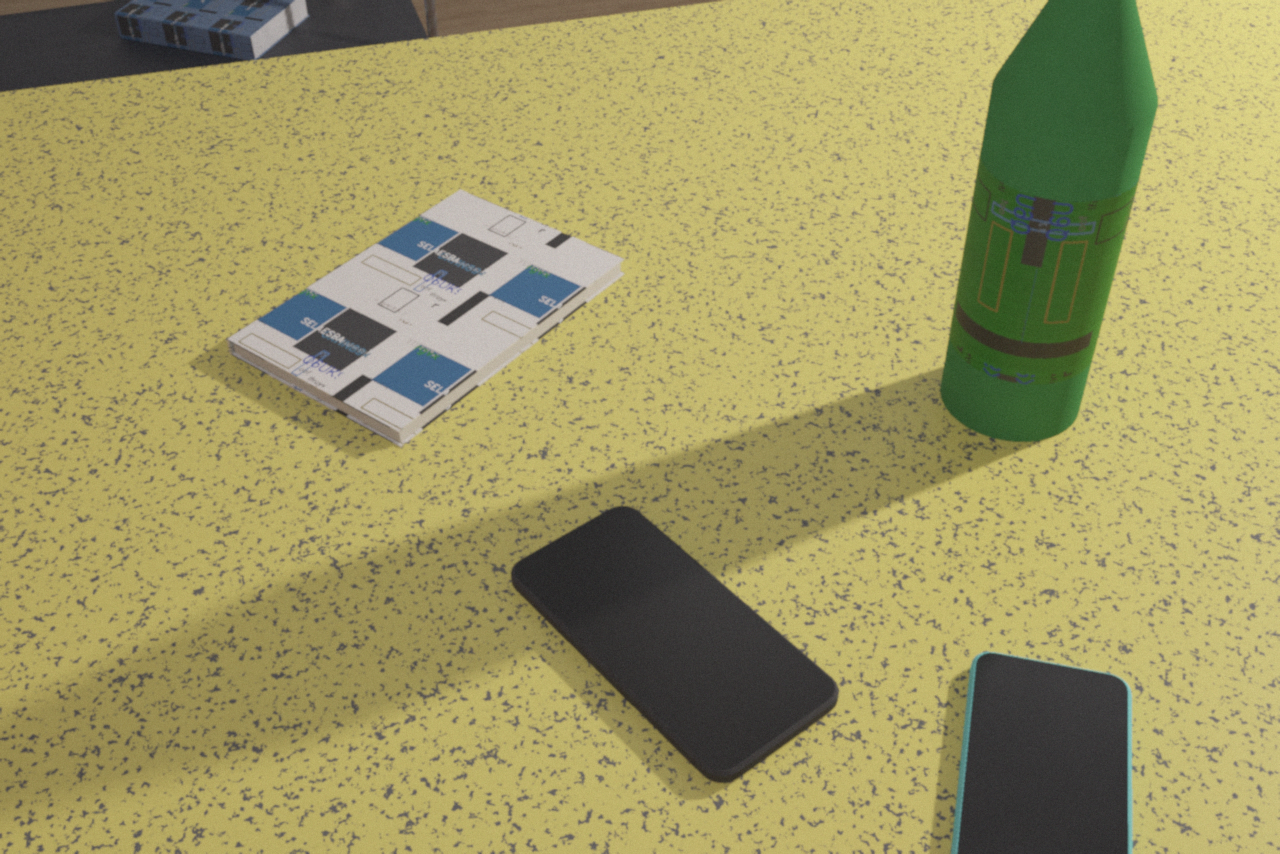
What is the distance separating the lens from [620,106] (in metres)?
1.039

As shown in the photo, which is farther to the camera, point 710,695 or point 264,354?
point 264,354

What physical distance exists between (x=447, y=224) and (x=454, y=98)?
18.7 centimetres

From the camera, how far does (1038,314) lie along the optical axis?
2.311ft

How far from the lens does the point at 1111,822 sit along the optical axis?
1.885ft

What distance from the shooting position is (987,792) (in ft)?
1.921

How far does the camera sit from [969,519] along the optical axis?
0.716m

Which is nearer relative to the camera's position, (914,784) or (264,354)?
(914,784)

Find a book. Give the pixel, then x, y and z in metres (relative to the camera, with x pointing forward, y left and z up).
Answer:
(426, 314), at (0.830, 0.125, 0.066)

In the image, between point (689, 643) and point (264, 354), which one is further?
point (264, 354)

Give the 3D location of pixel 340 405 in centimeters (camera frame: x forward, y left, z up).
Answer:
(78.0, 16.4, 1.2)

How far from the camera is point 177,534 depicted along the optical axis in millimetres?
712

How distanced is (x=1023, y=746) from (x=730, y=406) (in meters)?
0.259

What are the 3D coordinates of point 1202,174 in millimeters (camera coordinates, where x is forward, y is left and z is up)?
(962, -381, 171)

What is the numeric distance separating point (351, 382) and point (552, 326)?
4.93 inches

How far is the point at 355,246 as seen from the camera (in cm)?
90.4

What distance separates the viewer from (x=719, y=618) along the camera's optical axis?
657mm

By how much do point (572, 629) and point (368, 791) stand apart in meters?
0.117
